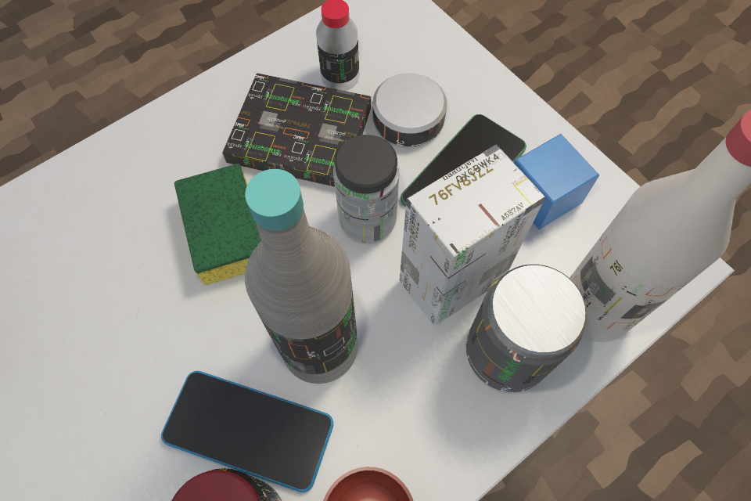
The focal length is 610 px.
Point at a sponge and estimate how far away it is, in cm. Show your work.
Location: (217, 222)
Opposite edges: (207, 172), (232, 276)
Apparent size = sqrt((232 - 207)**2 + (276 - 172)**2) = 107 px
Physical size ~ 11.5 cm
Depth = focal length * physical size / apparent size = 610 * 11.5 / 107 = 65.6 cm
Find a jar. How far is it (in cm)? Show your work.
Location: (526, 327)
Opposite edges: (487, 291), (559, 363)
Apparent size = sqrt((559 - 487)**2 + (363 - 291)**2) = 102 px
Physical size ~ 8.0 cm
Depth = focal length * physical size / apparent size = 610 * 8.0 / 102 = 47.8 cm
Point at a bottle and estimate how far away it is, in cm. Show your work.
Location: (300, 282)
Opposite edges: (244, 282), (349, 270)
Apparent size = sqrt((349 - 244)**2 + (282 - 270)**2) = 106 px
Physical size ~ 7.3 cm
Depth = focal length * physical size / apparent size = 610 * 7.3 / 106 = 42.0 cm
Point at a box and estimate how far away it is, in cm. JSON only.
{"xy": [295, 127], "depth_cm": 68.9}
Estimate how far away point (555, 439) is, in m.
1.171
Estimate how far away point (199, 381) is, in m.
0.582
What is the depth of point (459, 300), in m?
0.584
